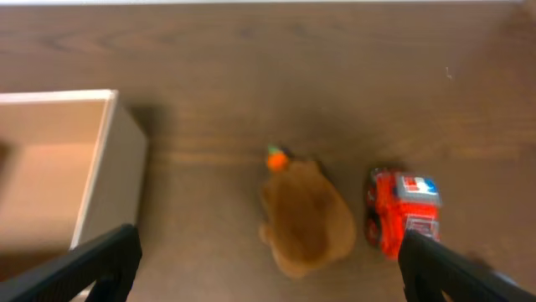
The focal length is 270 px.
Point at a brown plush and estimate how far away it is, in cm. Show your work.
Position in the image: (307, 231)
Edge pixels: (275, 172), (328, 262)
Apparent size = √((328 − 275)² + (262 − 172)²) = 104 px
True size ≈ 10.4 cm
Distance from the camera = focal length × true size / apparent size = 270 × 10.4 / 104 = 27.0 cm
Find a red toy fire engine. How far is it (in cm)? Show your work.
Position in the image: (403, 198)
Edge pixels: (367, 213), (437, 213)
Apparent size = 437 − 367 = 70 px
True size ≈ 7.4 cm
Distance from the camera = focal length × true size / apparent size = 270 × 7.4 / 70 = 28.5 cm
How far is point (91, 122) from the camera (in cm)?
30.3
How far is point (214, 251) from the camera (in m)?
0.301
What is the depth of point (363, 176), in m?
0.346
